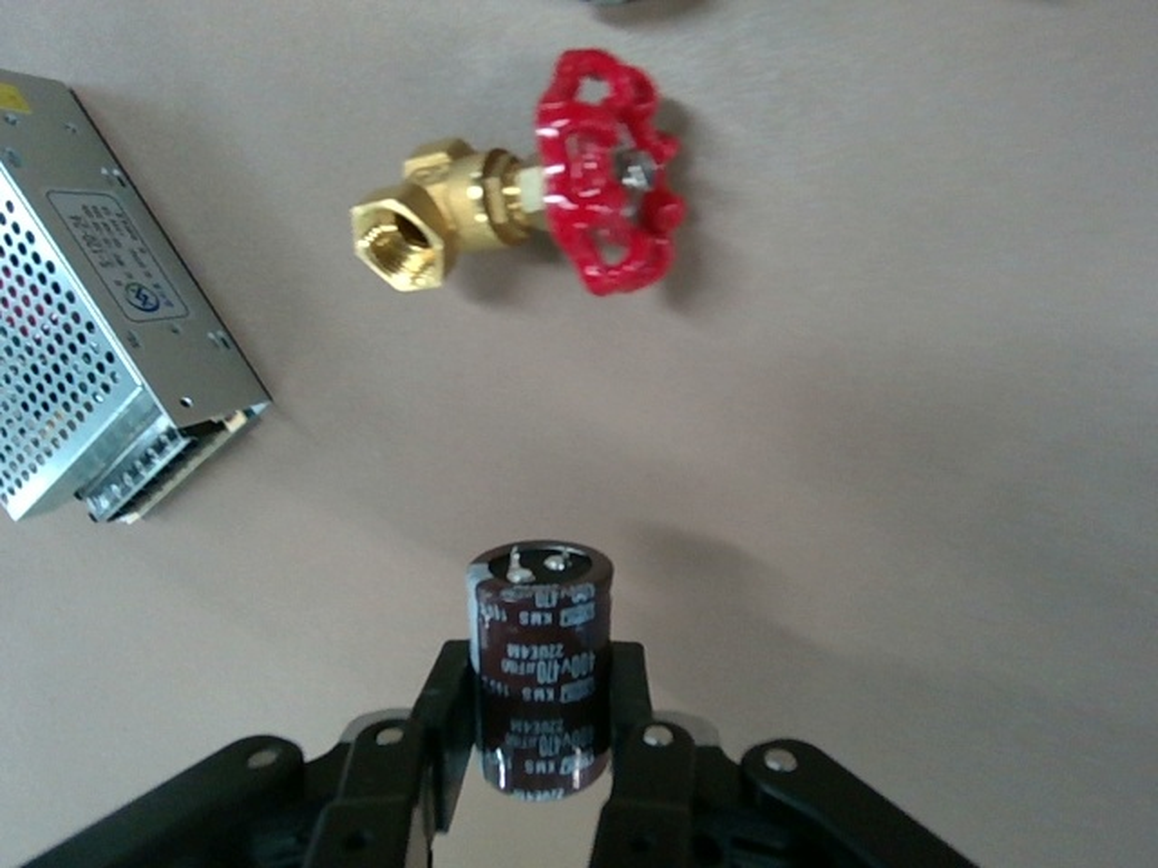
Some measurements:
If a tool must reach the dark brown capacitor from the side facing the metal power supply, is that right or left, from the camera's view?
left
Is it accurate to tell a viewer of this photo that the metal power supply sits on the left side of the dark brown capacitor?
yes
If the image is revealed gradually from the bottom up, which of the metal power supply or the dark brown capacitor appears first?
the dark brown capacitor
